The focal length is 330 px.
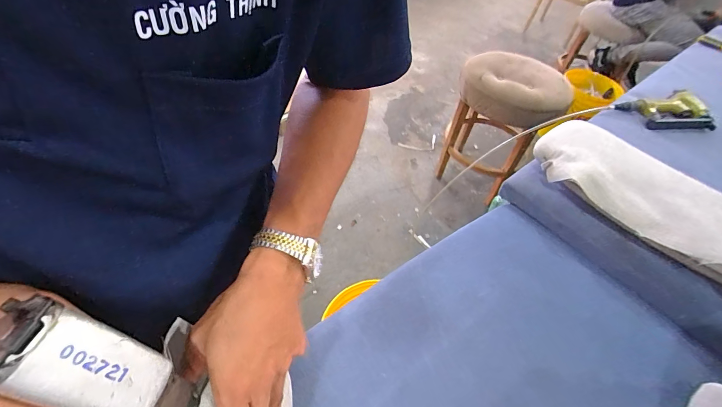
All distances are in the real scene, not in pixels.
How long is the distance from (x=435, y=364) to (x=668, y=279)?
0.41 m

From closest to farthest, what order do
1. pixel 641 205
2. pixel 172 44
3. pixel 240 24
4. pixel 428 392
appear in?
1. pixel 172 44
2. pixel 240 24
3. pixel 428 392
4. pixel 641 205

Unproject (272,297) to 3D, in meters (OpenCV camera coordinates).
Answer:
(-0.071, 0.075, 0.266)

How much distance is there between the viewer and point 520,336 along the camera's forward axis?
500mm

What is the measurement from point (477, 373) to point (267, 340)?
12.85 inches

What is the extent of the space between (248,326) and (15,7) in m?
0.22

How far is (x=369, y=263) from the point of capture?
147.5 cm

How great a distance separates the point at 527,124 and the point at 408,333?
1154 mm

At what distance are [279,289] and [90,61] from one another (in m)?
0.19

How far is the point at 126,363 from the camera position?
0.20 metres

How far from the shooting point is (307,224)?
29.3 cm

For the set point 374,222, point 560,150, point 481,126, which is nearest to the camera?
point 560,150

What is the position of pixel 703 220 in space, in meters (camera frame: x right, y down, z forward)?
(0.534, 0.027, 0.519)

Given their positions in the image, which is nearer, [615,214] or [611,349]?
[611,349]

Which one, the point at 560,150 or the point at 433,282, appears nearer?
the point at 433,282

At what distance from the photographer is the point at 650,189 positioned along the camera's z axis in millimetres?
586

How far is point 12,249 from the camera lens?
0.637ft

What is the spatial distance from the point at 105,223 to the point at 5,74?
10.2 centimetres

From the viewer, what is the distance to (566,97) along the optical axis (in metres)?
1.31

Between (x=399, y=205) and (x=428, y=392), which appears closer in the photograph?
(x=428, y=392)

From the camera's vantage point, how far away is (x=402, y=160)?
1.93 m

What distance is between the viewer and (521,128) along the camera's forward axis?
1329 millimetres

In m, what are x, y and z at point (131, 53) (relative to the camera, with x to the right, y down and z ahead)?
(-0.109, -0.071, 0.159)
